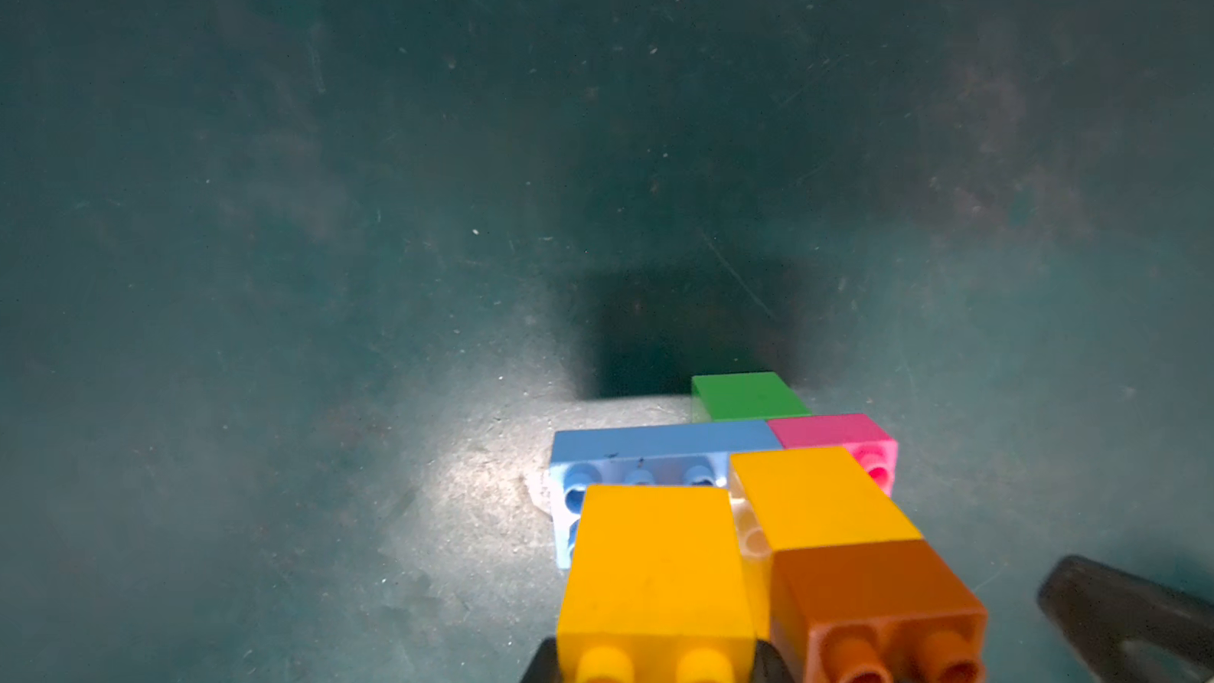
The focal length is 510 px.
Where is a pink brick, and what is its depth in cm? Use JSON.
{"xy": [850, 432], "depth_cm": 13.8}
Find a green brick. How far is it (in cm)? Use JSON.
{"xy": [732, 397], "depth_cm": 16.5}
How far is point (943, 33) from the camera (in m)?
0.160
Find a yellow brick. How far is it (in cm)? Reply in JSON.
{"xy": [656, 633], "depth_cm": 8.0}
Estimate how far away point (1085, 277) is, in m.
0.188
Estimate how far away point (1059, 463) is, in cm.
21.2
